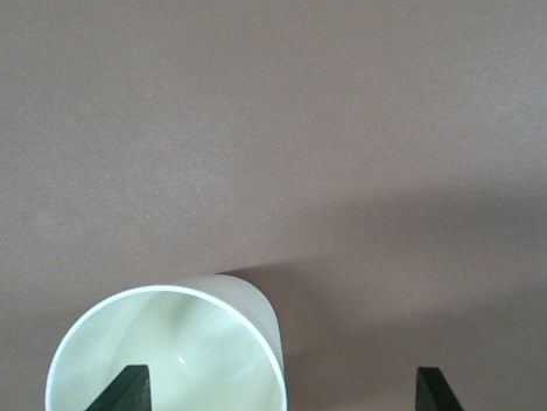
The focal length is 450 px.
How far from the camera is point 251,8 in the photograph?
8.74 inches

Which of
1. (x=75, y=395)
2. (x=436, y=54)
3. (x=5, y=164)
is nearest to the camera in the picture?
(x=75, y=395)

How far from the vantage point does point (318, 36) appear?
0.219 metres

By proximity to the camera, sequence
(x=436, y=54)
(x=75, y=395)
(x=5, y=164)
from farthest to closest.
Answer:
(x=5, y=164)
(x=436, y=54)
(x=75, y=395)

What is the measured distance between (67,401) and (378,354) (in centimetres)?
13.7

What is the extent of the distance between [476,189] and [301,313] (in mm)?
105

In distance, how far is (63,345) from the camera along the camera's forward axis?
145mm

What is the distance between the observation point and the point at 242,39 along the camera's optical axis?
22.3 cm

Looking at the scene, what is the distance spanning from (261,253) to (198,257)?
31 mm

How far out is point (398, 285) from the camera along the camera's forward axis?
0.216m

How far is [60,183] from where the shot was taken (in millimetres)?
233

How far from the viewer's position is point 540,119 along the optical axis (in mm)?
208

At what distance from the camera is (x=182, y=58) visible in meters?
0.226

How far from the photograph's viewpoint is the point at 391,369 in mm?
217

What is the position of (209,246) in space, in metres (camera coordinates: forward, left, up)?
(0.225, 0.031, -0.021)

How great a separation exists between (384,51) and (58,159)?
0.168 metres

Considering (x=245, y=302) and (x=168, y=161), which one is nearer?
(x=245, y=302)

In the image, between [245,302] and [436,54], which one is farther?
[436,54]

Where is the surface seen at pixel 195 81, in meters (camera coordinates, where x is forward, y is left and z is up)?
(0.225, 0.037, 0.060)

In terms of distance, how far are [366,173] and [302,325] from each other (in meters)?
0.081

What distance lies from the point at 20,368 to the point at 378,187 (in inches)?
7.94

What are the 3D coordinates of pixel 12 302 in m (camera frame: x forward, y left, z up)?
(0.236, 0.131, -0.049)

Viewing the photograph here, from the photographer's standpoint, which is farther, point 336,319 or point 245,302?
point 336,319
